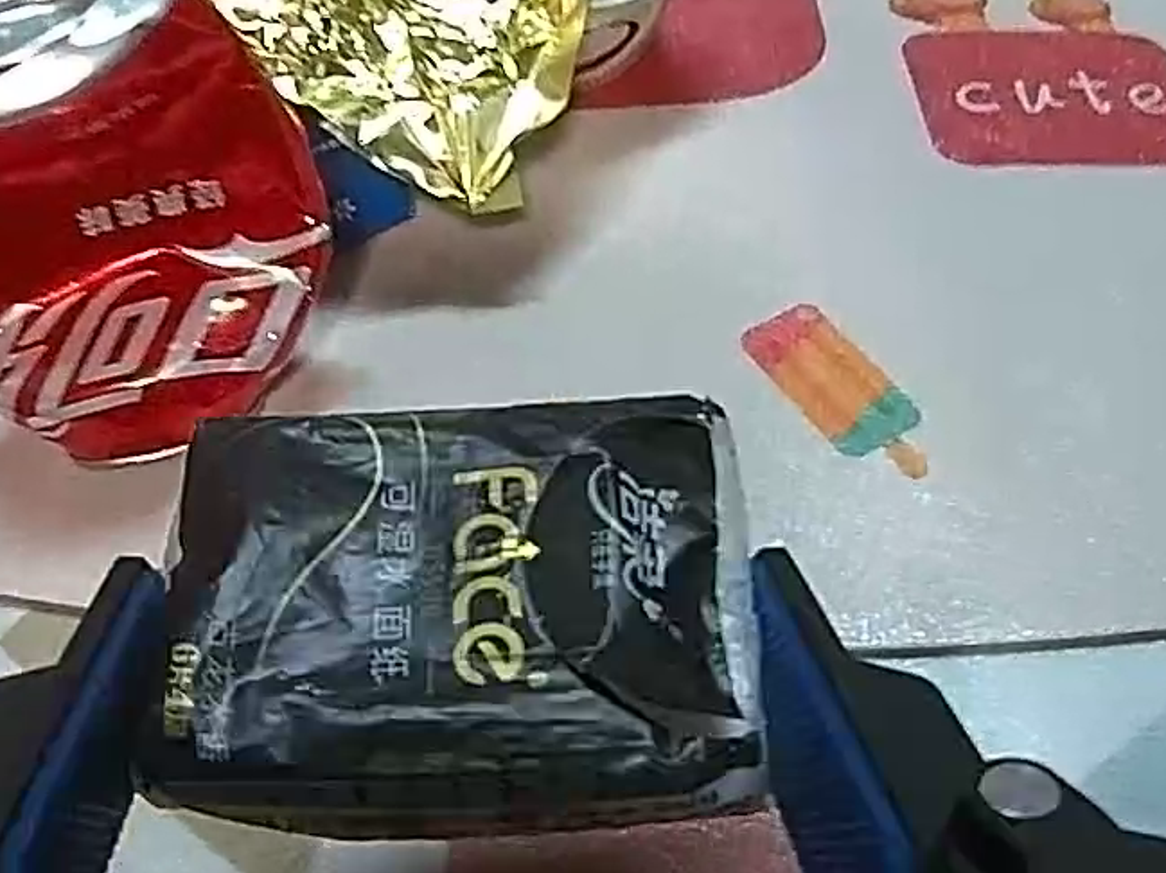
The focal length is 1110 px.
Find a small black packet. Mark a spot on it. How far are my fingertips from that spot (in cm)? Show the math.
Where the fingertips would meet: pixel (464, 607), depth ≈ 12.9 cm
Small black packet: pixel (428, 615), depth ≈ 10.6 cm
Forward = object depth - fingertip depth = 10.6 - 12.9 = -2.3 cm
Right of the fingertips ≈ -0.4 cm
Down from the fingertips ≈ -0.6 cm
Distance = sqrt(forward^2 + right^2 + down^2) = sqrt((-2.3)^2 + (-0.4)^2 + (-0.6)^2) = 2.4 cm
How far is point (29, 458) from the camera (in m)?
0.248
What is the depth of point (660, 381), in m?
0.233
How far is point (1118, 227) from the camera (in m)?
0.241
